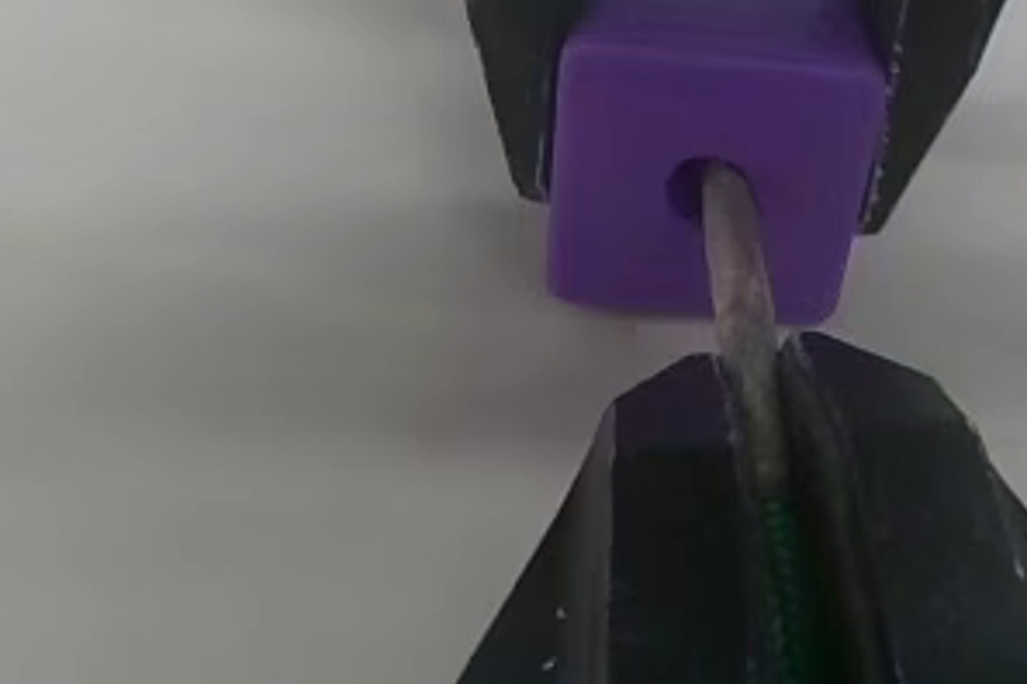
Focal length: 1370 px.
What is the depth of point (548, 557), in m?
0.076
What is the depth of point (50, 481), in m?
0.117
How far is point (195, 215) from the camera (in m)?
0.145
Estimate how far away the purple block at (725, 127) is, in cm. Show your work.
Real size ≈ 2.8 cm
Edge pixels: (553, 109), (880, 144)
Size in the image = sqrt((880 - 553)^2 + (144 - 109)^2) = 329 px
Depth = focal length * real size / size in the image = 1370 * 2.8 / 329 = 11.7 cm
